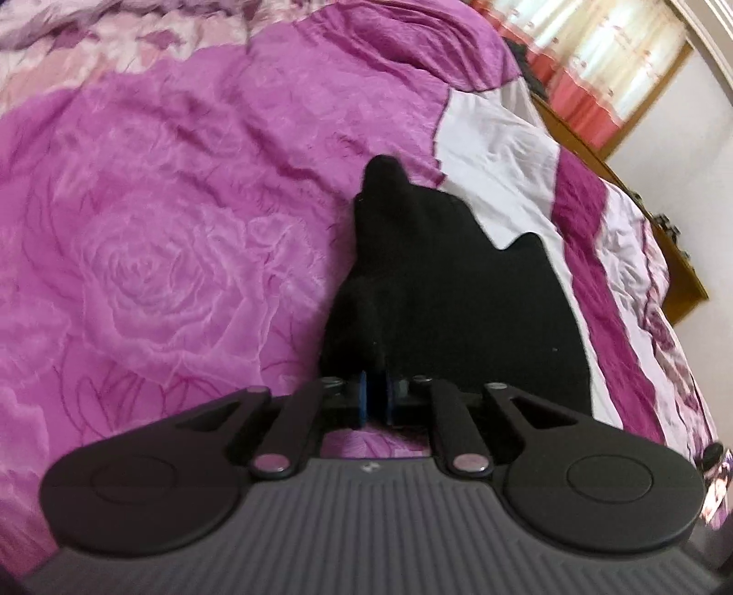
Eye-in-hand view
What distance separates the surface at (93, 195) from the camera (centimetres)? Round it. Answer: About 15 cm.
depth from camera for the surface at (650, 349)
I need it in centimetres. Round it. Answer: About 58 cm.
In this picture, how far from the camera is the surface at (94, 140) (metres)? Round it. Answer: About 0.17 m.
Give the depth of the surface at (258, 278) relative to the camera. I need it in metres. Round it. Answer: About 0.19 m.
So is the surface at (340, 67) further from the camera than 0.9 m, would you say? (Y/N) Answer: N.
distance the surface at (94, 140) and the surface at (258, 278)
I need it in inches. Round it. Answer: About 7 in.
